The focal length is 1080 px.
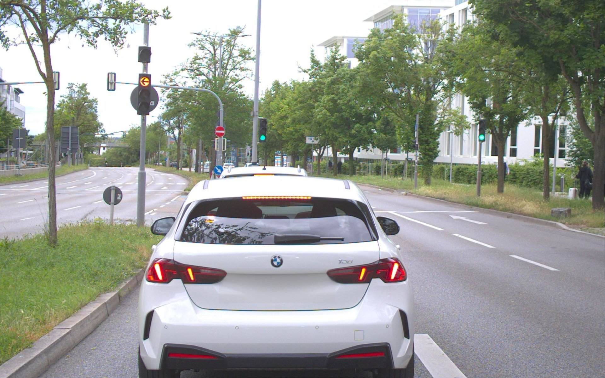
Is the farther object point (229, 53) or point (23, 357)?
point (229, 53)

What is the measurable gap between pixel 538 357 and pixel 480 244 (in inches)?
525

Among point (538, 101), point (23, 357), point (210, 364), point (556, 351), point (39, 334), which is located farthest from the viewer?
point (538, 101)

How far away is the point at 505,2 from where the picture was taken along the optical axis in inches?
1241

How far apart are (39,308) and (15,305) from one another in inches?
11.7

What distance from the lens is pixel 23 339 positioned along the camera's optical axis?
8300 mm

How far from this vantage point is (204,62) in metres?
77.9

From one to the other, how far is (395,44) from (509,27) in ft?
92.9

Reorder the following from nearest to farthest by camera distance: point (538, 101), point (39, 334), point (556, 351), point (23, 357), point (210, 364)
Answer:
point (210, 364) → point (23, 357) → point (39, 334) → point (556, 351) → point (538, 101)

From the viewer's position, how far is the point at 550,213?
32.5m

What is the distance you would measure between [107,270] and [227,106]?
2055 inches

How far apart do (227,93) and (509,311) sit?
181 feet

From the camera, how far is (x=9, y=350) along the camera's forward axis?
318 inches

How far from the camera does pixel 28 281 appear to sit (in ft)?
40.3

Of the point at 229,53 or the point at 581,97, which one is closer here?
the point at 581,97

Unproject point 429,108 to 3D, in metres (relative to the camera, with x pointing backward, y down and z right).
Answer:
(-64.43, -4.55, 7.69)

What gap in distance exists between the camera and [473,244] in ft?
73.0

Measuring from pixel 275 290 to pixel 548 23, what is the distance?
92.9 feet

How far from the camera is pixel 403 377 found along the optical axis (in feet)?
22.3

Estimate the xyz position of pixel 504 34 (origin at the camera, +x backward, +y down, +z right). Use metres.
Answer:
(-33.41, -4.62, 6.33)

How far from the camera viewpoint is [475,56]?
38.1m

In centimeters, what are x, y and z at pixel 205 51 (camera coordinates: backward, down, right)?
(-7991, -981, -704)

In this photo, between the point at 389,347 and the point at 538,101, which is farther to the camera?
the point at 538,101
